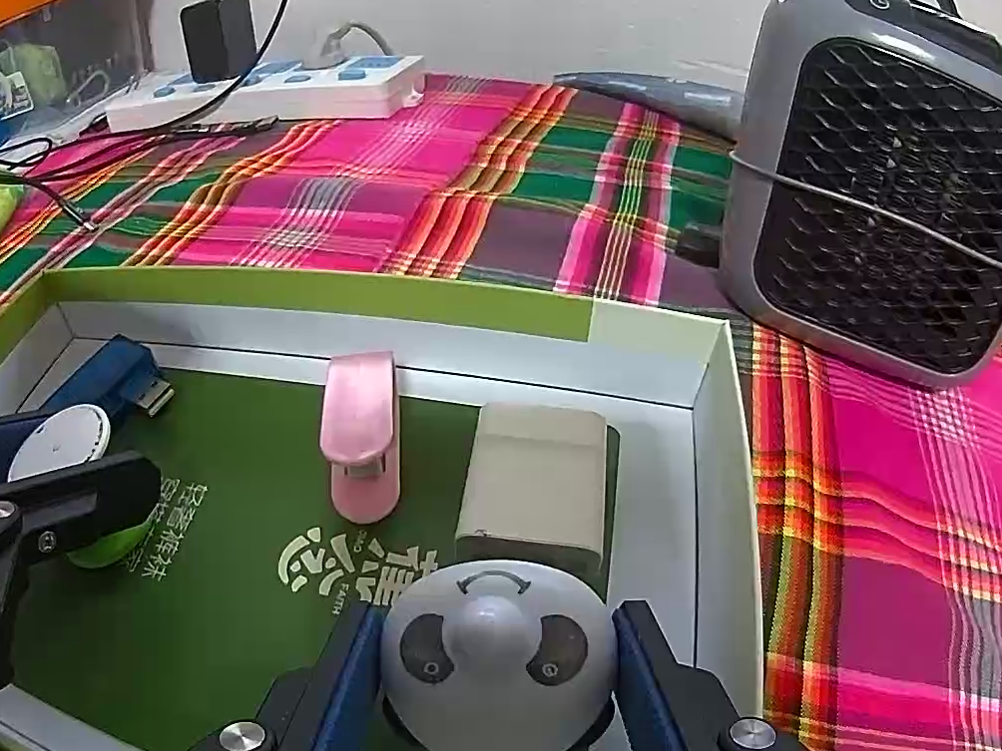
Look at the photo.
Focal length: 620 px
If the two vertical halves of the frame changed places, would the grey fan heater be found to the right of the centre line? no
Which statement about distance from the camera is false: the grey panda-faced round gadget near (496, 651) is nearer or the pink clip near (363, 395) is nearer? the pink clip is nearer
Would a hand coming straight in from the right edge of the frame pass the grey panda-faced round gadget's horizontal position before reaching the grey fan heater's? no
